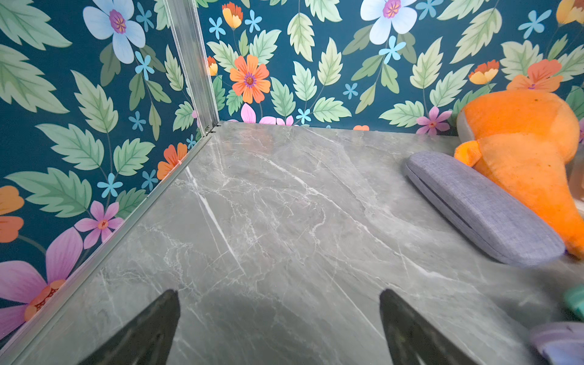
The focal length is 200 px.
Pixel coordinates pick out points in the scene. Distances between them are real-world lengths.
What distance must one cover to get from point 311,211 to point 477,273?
172 mm

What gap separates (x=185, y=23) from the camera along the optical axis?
37.3cm

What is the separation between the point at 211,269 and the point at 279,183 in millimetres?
141

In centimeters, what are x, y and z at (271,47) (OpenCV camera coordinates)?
(-2.1, -23.8, 38.4)

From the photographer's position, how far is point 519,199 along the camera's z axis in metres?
0.22

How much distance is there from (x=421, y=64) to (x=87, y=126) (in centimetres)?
50.3

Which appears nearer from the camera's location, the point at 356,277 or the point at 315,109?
the point at 356,277

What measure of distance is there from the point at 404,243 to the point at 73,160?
395 millimetres

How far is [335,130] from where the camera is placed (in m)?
0.42

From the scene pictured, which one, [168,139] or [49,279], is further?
[168,139]

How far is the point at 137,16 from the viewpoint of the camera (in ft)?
1.00

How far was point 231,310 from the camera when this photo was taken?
7.03 inches

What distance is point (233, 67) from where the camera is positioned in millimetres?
419

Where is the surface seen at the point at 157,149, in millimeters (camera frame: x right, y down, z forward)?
(-220, -56, 362)

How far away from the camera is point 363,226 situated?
0.24m

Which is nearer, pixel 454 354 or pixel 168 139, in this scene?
pixel 454 354

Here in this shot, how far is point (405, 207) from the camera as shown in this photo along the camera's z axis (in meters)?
0.26
